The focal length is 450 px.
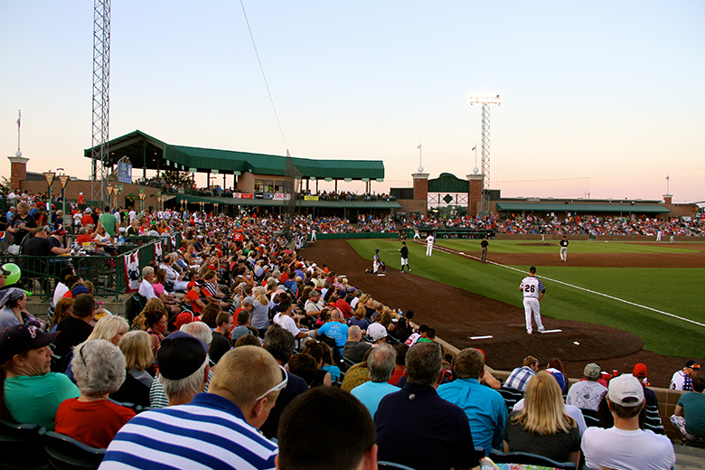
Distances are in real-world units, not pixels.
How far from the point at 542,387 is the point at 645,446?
2.70 ft

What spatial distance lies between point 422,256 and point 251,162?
40.0 m

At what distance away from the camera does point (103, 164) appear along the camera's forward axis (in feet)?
99.3

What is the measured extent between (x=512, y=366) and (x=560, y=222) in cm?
7111

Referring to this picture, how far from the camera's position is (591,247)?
149 ft

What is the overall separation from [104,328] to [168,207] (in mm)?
52936

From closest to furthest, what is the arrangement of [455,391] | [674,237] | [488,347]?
[455,391], [488,347], [674,237]

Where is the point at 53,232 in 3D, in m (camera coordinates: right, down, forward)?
(-7.74, -0.06, 11.62)

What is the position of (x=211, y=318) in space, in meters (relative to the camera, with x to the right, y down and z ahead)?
(-2.20, 1.30, 6.98)

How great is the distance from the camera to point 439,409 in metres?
3.20

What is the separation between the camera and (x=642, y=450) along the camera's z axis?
353cm

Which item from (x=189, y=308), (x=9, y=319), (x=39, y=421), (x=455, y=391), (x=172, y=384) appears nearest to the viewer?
(x=172, y=384)

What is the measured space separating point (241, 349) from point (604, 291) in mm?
21616

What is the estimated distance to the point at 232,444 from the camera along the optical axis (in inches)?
73.5

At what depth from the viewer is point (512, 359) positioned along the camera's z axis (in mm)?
10961

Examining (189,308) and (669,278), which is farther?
(669,278)

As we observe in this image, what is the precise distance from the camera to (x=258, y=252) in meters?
19.5

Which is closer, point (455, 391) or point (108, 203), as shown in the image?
point (455, 391)

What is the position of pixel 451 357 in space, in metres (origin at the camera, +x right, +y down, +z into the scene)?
(1.95, 2.41, 8.83)

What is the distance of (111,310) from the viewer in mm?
9445

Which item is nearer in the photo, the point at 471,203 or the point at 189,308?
the point at 189,308

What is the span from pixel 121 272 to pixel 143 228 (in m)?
9.58

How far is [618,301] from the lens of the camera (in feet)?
59.5
